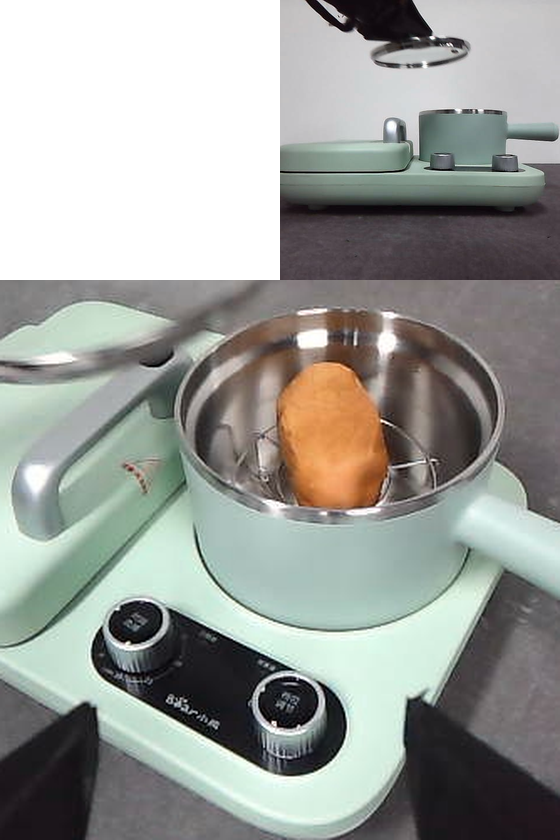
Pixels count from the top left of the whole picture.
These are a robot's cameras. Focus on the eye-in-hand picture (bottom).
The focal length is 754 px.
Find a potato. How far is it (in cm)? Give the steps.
Pixel: (332, 435)
Edges: (280, 441), (382, 430)
Size in the image = √((382 − 280)² + (441 − 430)²) = 103 px
Actual size ≈ 4.9 cm
Distance from the camera = focal length × actual size / size in the image = 754 × 4.9 / 103 = 35.9 cm
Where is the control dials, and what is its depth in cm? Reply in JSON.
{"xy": [287, 716], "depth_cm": 32.9}
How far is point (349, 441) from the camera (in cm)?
35.2
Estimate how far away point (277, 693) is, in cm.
33.6
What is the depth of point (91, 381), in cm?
47.5
